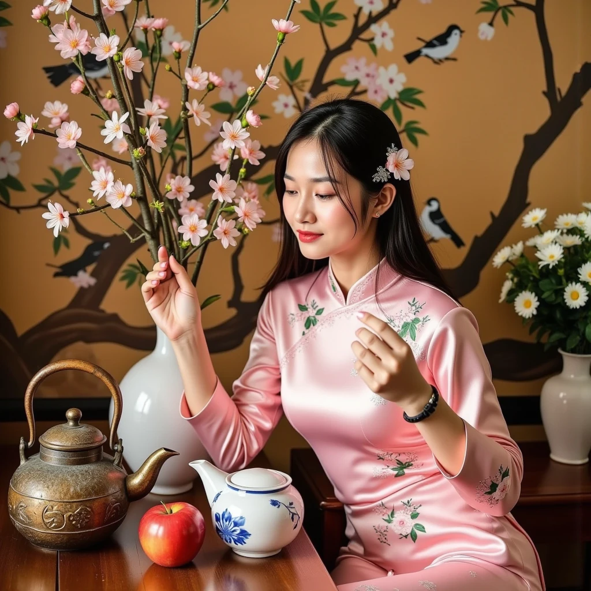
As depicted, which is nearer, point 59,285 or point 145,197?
point 145,197

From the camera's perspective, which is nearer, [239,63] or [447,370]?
[447,370]

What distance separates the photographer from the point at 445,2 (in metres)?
2.10

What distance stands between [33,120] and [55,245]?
0.54m

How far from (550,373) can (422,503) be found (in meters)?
0.89

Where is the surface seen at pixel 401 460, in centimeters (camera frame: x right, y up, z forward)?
(24, -37, 163)

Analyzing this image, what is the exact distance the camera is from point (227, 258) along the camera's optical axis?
2.06 metres

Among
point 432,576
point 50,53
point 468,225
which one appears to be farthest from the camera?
point 468,225

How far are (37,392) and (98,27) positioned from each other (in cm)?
97

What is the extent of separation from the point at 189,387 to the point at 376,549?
0.56 meters

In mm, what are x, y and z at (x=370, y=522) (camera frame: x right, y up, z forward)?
(172, -518, 1657)

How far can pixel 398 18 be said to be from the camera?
2.07 metres

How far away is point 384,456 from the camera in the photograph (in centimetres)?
164

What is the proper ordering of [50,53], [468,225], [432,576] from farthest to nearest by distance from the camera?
1. [468,225]
2. [50,53]
3. [432,576]

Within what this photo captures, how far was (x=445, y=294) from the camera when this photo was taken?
1641 mm

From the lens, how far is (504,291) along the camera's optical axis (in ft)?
6.97

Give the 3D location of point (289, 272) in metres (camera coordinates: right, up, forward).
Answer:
(-0.02, 0.06, 1.87)

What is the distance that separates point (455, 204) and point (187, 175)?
900 millimetres

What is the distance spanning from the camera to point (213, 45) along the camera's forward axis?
196cm

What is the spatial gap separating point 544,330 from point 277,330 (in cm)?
83

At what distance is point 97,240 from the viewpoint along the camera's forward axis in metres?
1.95

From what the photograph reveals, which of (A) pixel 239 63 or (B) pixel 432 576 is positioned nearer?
(B) pixel 432 576

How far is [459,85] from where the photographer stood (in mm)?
2133
